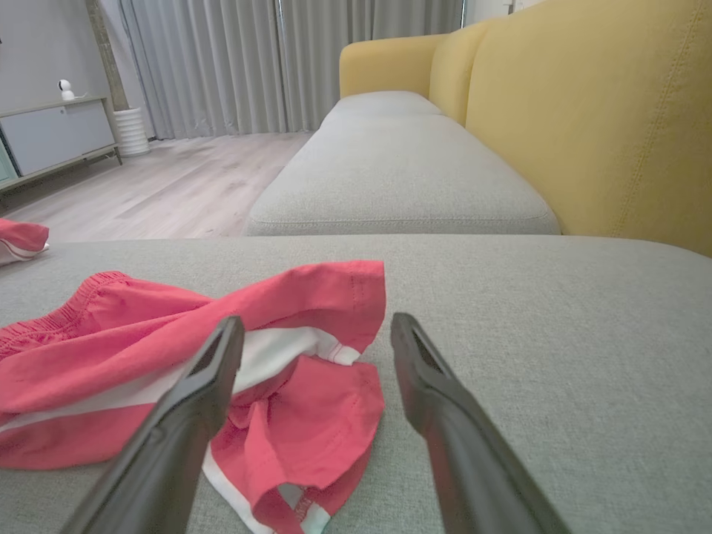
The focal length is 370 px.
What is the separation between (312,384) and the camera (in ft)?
0.660

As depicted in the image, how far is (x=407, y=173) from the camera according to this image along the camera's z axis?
736mm

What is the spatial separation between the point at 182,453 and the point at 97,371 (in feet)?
0.521

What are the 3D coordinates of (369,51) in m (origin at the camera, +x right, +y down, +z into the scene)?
(0.085, -1.459, 2.605)

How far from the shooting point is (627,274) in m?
0.372

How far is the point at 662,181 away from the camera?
0.523 meters

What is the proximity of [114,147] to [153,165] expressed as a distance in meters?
0.391

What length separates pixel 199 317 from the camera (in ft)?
0.649

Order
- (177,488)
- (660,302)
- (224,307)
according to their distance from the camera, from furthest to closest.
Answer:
1. (660,302)
2. (224,307)
3. (177,488)

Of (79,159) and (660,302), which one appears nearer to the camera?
(660,302)

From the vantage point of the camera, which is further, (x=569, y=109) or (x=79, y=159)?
(x=79, y=159)

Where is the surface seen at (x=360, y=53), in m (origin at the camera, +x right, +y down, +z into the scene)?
(0.021, -1.460, 2.626)

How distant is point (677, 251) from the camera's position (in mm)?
452

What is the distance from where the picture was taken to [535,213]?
24.93 inches

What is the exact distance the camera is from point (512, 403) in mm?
227

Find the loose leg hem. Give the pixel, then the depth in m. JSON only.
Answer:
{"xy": [311, 415], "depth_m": 0.196}

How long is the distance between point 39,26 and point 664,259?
3.669m

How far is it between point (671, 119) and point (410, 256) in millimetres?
384
